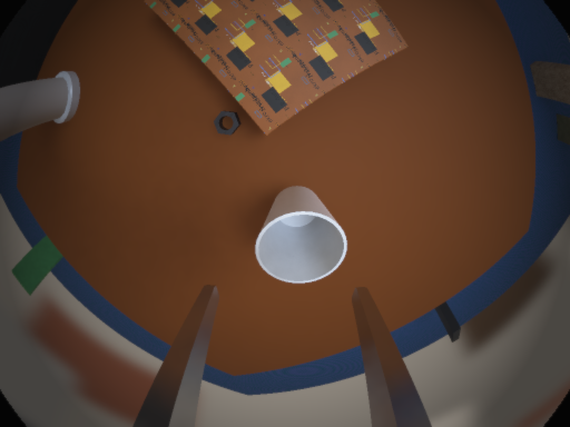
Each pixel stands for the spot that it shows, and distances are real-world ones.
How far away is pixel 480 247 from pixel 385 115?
15.54 inches

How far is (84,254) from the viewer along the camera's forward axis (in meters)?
0.330

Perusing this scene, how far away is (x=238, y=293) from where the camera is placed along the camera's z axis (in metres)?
0.359

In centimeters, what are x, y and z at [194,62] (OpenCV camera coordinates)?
(-10.5, -17.5, 18.1)

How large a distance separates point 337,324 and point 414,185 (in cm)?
34.0

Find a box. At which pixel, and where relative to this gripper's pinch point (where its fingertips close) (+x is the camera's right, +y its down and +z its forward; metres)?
[282,47], offset (-0.003, -0.196, 0.030)

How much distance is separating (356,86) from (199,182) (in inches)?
8.97

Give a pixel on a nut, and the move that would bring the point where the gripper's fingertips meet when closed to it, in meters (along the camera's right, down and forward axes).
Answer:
(220,122), offset (-0.073, -0.150, 0.099)

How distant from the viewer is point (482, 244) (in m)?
0.318

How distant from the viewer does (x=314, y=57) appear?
0.150m

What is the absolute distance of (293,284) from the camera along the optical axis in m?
0.345

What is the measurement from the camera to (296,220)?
0.279m

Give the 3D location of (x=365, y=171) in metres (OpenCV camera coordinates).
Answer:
(0.103, -0.053, 0.249)

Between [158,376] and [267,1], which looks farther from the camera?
[267,1]

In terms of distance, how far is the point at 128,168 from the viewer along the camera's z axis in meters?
0.240

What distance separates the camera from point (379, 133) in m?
0.224

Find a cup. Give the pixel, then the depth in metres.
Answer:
(300,238), 0.265 metres

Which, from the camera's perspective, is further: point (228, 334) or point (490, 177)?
point (228, 334)

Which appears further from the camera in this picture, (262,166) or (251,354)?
(251,354)

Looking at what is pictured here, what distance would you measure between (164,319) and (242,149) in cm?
48.0
